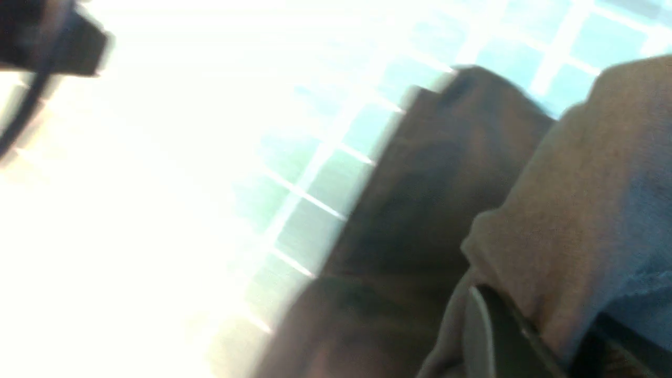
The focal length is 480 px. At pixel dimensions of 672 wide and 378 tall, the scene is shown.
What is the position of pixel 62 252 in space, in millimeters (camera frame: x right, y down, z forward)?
(-185, 36, 313)

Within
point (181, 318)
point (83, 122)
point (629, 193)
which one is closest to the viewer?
point (629, 193)

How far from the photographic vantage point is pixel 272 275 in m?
0.28

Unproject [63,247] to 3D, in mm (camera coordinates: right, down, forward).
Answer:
(-185, 32, 314)

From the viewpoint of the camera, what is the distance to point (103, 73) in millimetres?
353

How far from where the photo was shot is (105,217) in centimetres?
31.6

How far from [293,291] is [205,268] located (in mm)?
58

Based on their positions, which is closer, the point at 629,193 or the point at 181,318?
the point at 629,193

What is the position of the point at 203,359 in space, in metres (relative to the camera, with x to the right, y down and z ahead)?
(-0.081, 0.093, 0.275)

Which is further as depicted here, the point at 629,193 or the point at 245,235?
the point at 245,235

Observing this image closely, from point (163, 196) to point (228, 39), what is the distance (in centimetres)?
12.2

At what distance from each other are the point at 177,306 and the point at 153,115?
5.35 inches

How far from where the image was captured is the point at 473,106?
27.3 centimetres

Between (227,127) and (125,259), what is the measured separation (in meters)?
0.11

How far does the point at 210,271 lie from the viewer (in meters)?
0.29

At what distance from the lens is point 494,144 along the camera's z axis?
0.26 m

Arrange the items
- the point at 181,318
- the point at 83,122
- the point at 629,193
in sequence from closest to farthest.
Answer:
1. the point at 629,193
2. the point at 181,318
3. the point at 83,122

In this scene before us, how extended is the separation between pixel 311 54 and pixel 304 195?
101 millimetres

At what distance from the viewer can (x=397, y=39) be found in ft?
1.04

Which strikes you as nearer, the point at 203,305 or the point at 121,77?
the point at 203,305

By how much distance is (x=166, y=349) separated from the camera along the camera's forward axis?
0.920ft

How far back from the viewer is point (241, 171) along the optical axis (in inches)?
12.15

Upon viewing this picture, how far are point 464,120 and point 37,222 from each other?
0.944ft
